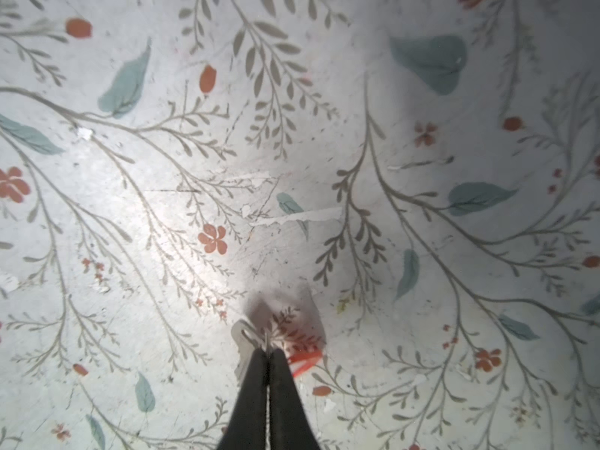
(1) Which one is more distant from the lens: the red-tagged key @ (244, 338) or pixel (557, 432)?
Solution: Pixel (557, 432)
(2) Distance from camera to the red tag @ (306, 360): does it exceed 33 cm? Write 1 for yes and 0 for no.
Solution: 0
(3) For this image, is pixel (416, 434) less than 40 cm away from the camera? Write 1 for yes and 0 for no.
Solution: 1
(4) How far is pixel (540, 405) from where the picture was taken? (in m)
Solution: 0.173 m
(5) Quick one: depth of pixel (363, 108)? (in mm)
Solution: 108 mm
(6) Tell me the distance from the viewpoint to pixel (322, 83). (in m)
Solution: 0.102 m
